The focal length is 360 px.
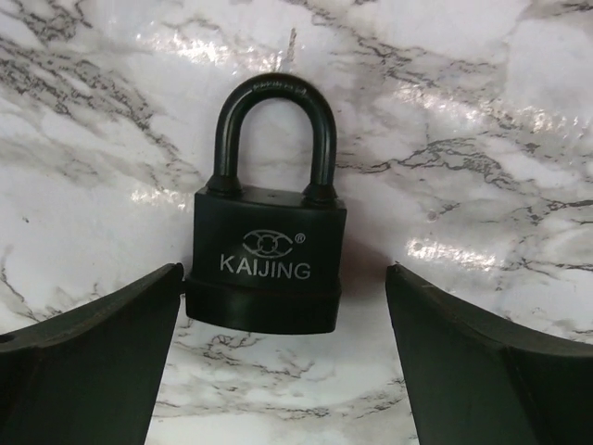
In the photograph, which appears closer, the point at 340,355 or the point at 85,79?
the point at 85,79

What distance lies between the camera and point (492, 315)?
0.303ft

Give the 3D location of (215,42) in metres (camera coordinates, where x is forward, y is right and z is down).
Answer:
(0.125, -0.029, -0.064)

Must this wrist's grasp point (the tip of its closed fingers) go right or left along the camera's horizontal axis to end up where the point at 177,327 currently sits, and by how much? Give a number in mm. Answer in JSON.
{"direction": "left", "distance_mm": 50}

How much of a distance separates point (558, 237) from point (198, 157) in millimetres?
146

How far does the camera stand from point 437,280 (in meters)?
0.153

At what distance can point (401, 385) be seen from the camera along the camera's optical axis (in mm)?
173

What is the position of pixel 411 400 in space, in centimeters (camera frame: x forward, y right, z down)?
(11.7, 3.7, 5.7)

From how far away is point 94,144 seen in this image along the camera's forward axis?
5.46 inches

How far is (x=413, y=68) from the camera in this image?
0.125m

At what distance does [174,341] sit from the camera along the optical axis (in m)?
0.169

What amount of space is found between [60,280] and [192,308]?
0.072m

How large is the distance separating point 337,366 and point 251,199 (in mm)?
94

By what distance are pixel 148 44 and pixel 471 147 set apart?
12.2 cm

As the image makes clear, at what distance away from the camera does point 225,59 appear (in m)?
0.127

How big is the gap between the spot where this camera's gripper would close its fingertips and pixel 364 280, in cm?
3.5

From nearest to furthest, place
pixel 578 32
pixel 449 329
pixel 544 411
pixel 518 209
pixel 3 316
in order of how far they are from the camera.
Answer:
1. pixel 544 411
2. pixel 449 329
3. pixel 578 32
4. pixel 518 209
5. pixel 3 316

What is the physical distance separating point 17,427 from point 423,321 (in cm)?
9.6

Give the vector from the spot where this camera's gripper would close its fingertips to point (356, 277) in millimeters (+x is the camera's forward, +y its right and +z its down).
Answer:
(5, 31, 3)

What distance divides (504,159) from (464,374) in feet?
0.292

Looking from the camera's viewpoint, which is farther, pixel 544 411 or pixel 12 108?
pixel 12 108

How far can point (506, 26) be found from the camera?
12.0 centimetres

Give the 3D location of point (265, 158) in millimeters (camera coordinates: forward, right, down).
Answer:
(138, -13, -26)

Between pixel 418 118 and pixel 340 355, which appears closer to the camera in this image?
pixel 418 118

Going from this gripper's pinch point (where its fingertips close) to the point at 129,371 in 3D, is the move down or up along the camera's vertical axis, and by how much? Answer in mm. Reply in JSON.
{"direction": "down", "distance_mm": 22}

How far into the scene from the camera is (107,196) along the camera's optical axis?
0.478 feet

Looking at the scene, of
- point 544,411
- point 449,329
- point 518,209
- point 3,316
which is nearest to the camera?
point 544,411
